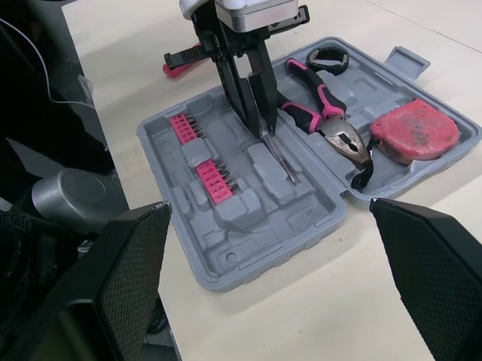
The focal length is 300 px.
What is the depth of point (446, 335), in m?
0.065
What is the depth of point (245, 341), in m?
0.193
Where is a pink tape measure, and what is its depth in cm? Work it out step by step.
Position in the image: (416, 128)
Edge pixels: (381, 150), (449, 117)
Size in pixels = sqrt((449 - 381)^2 + (150 - 117)^2) = 76 px
Physical size: about 6.0 cm
Distance from the camera = focal length * physical size / size in pixels = 300 * 6.0 / 76 = 23.7 cm
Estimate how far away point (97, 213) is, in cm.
40.3
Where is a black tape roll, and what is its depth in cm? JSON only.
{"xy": [327, 57], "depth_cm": 33.0}
